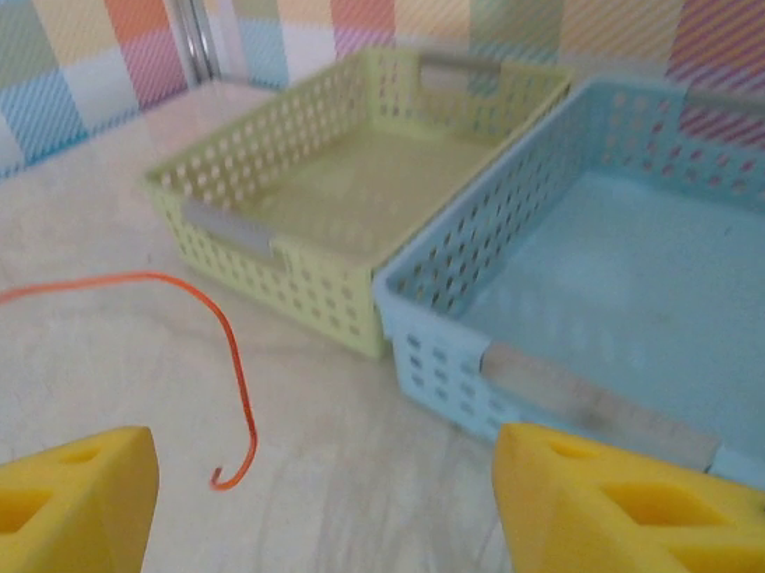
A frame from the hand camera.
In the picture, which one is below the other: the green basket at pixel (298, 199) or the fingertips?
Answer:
the fingertips
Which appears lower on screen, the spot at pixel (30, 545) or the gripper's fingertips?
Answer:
the spot at pixel (30, 545)
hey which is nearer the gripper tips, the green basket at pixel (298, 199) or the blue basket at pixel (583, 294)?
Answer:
blue basket
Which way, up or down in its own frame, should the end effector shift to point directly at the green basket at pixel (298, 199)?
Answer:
down
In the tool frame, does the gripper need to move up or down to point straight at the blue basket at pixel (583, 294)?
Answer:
down
